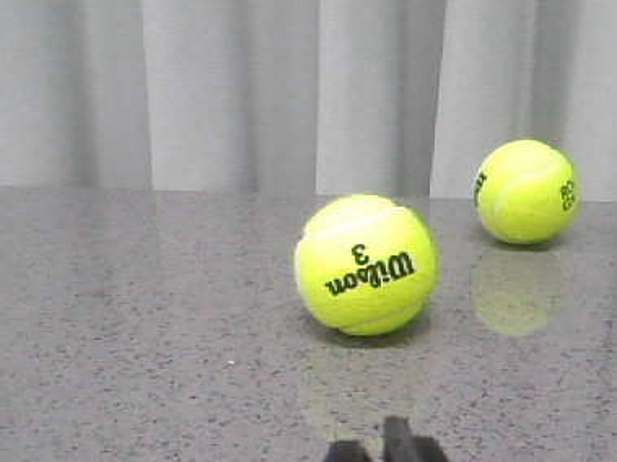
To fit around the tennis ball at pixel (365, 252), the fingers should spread 6.9 centimetres.
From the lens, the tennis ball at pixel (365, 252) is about 37.1 centimetres away.
